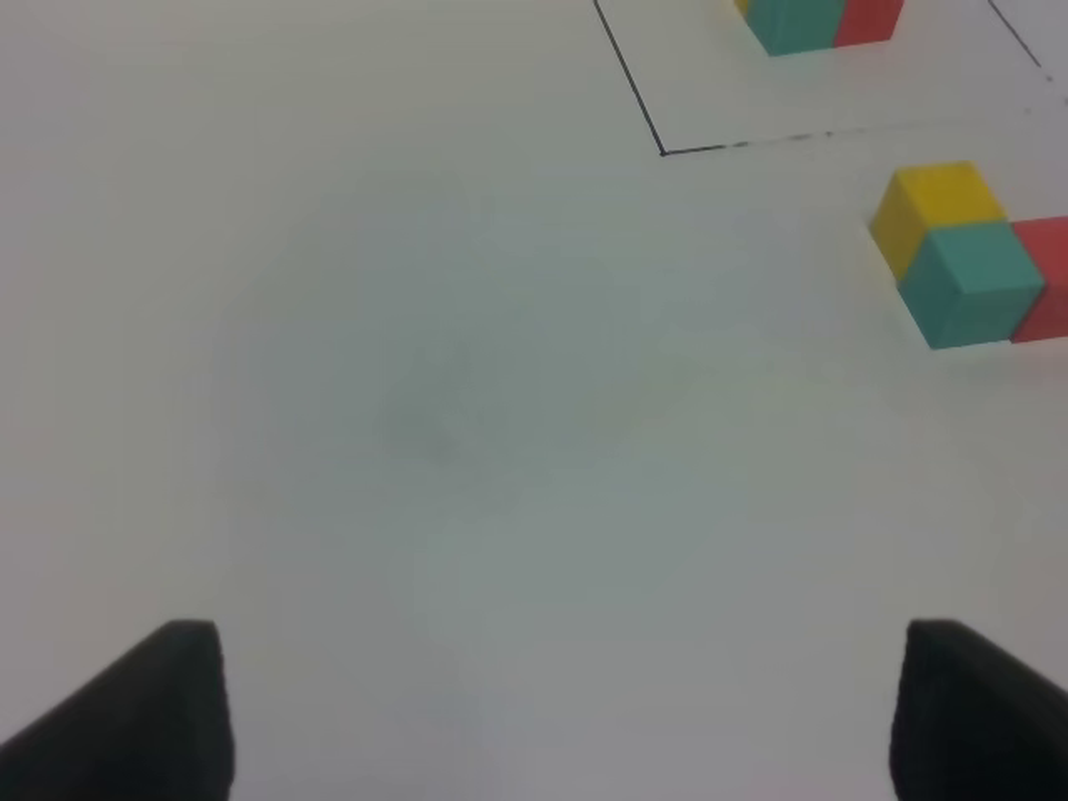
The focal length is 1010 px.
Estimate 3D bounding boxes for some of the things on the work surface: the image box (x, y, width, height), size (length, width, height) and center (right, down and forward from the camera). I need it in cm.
1. green cube: [899, 222, 146, 127]; [4.1, 3.8, 4.0]; [19.6, -4.9, 46.0] cm

